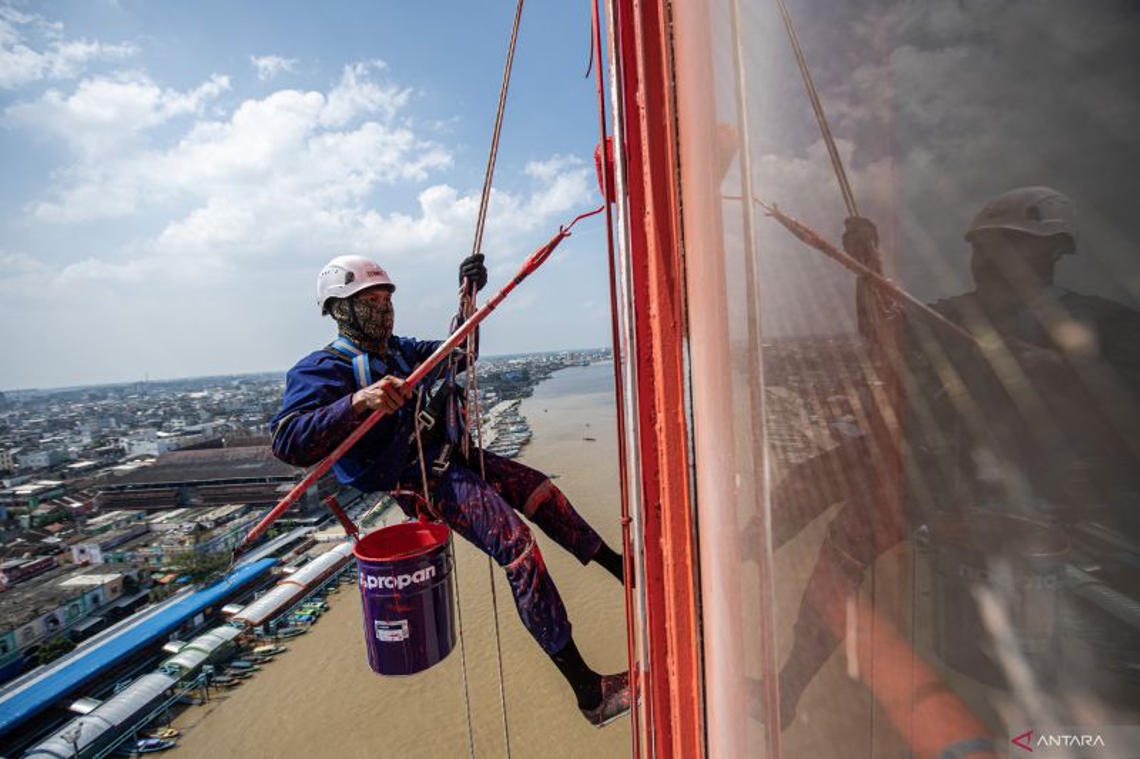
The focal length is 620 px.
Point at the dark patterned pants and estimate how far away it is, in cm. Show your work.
Position in the image: (512, 533)
Edge pixels: (469, 457), (569, 640)
Span in pixels = √((569 - 469)² + (640 - 457)²) = 209 px
Physical span ≈ 57.9 cm
Distance = focal length × physical span / span in pixels = 620 × 57.9 / 209 = 171.8 cm
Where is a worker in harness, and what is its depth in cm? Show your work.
Position in the image: (442, 460)
Edge pixels: (318, 276), (626, 708)
Span in pixels = √((626 - 318)² + (708 - 276)²) = 531 px
Physical span ≈ 150.9 cm
Distance = focal length × physical span / span in pixels = 620 × 150.9 / 531 = 176.2 cm
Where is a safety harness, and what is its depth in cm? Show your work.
Position in the image: (428, 407)
Edge pixels: (341, 335), (458, 443)
Span in pixels = √((458 - 341)² + (443 - 335)²) = 159 px
Physical span ≈ 48.0 cm
Distance = focal length × physical span / span in pixels = 620 × 48.0 / 159 = 187.2 cm
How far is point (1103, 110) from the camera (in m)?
0.572
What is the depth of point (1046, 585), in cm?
60.6
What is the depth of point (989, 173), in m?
0.597
